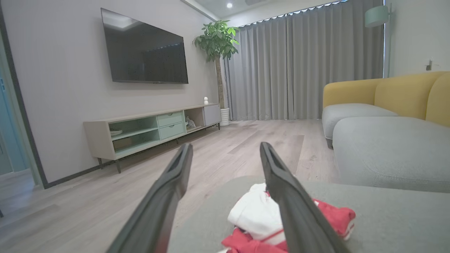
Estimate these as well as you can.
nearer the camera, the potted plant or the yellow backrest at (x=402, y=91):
The yellow backrest
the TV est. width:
0.73 m
